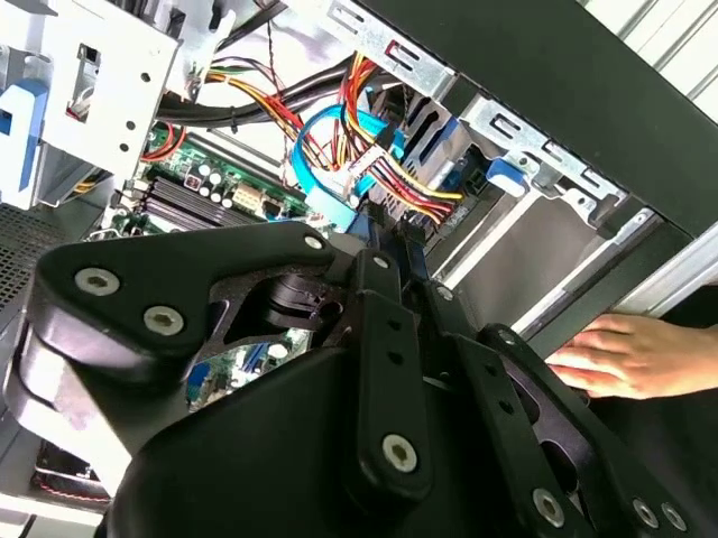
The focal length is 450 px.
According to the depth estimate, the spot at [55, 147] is 184 millimetres from the camera.
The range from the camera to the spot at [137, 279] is 74 millimetres.
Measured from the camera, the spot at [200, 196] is 336 millimetres away.
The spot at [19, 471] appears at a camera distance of 321 millimetres.
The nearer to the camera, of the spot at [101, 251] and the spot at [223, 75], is the spot at [101, 251].
